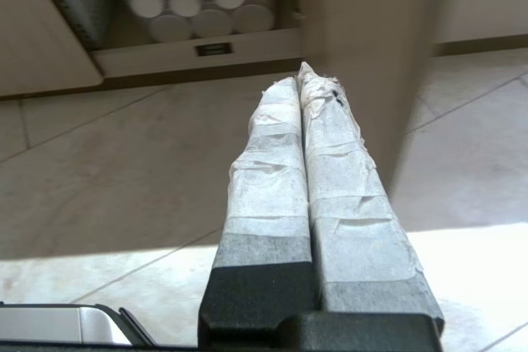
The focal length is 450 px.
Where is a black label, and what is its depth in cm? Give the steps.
Location: (207, 50)
Edges: (196, 51), (231, 47)
Span in pixels = sqrt((231 - 196)^2 + (51 - 47)^2) = 35 px
Actual span: about 7.2 cm
Distance from the camera = focal length * actual span / span in pixels = 450 * 7.2 / 35 = 92.6 cm
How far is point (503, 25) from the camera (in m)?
0.84
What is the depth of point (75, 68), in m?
0.87
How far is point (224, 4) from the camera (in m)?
0.82
